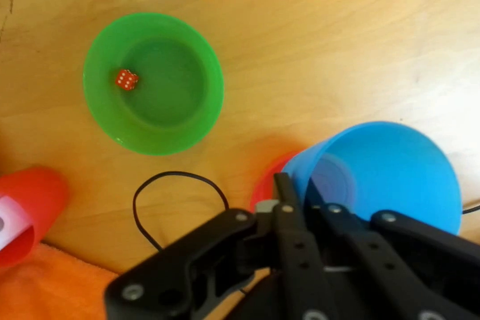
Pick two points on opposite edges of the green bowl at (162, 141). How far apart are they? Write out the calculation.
Real size ≈ 12.0 cm
Edges: (82, 83), (223, 83)
Size in the image = 223 - 82 = 141 px
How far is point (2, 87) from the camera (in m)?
0.323
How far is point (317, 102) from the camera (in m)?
0.330
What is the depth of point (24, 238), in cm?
30.2
